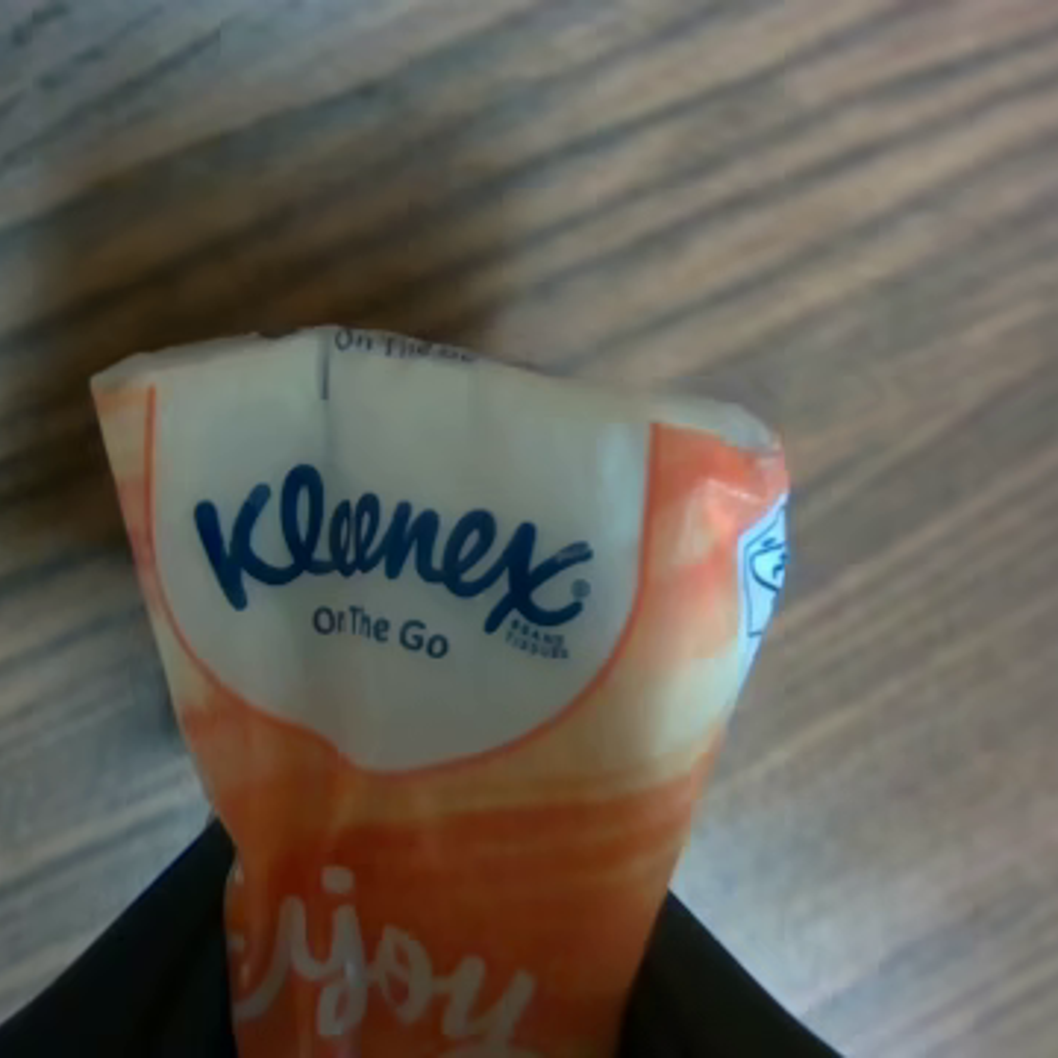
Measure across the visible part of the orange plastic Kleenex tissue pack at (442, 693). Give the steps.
Physical span ~ 4.1 cm
Edge pixels: (171, 693), (736, 693)
Span in the image = 736 - 171 = 565 px
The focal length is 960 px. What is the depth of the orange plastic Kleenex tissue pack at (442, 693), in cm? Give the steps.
Depth = focal length * physical span / span in the image = 960 * 4.1 / 565 = 7.0 cm
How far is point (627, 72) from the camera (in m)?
0.102
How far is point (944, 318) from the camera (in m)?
0.119
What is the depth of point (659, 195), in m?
0.107
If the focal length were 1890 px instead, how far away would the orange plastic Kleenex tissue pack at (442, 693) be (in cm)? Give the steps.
Depth = focal length * physical span / span in the image = 1890 * 4.1 / 565 = 13.7 cm
